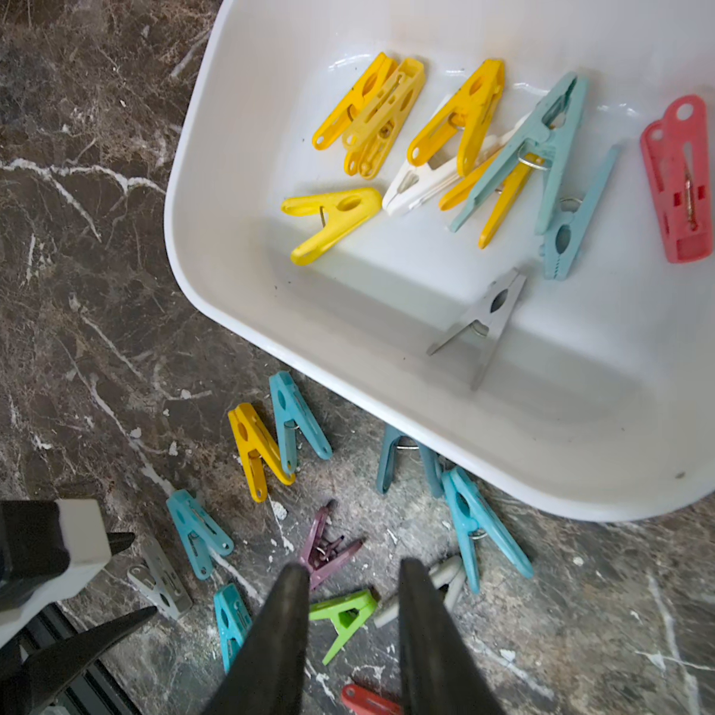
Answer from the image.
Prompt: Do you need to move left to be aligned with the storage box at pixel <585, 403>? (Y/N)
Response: N

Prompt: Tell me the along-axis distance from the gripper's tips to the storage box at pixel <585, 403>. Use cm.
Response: 9.2 cm

